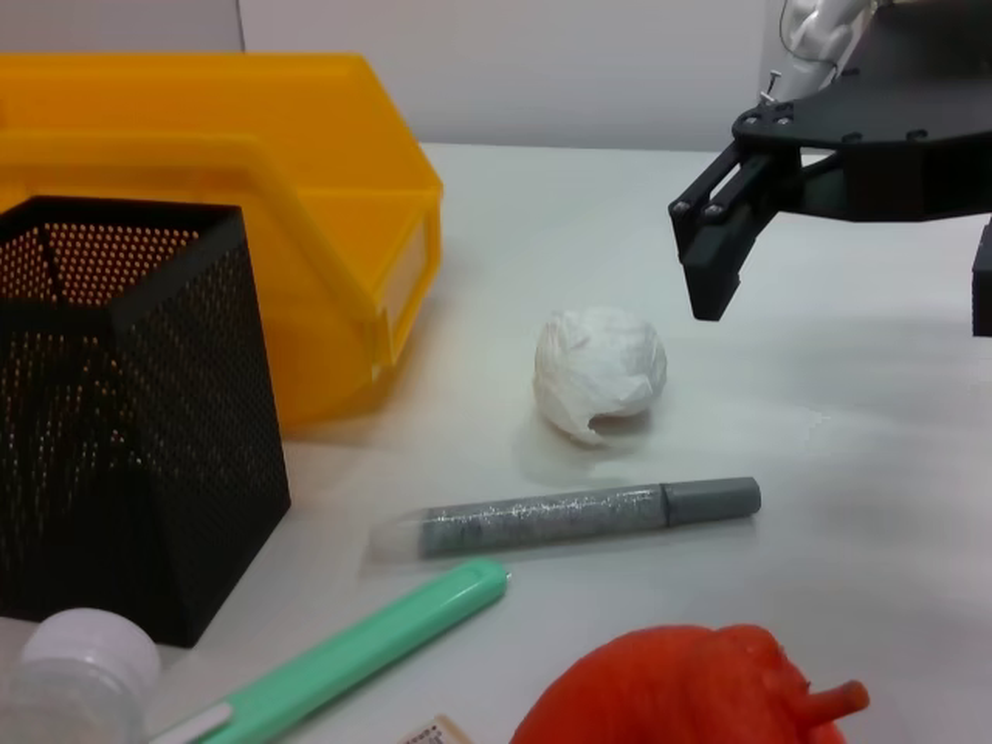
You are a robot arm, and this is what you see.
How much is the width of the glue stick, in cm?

I'd estimate 1.6 centimeters.

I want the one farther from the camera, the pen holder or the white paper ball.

The white paper ball is deeper.

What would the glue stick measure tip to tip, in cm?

It's about 12.9 centimeters long.

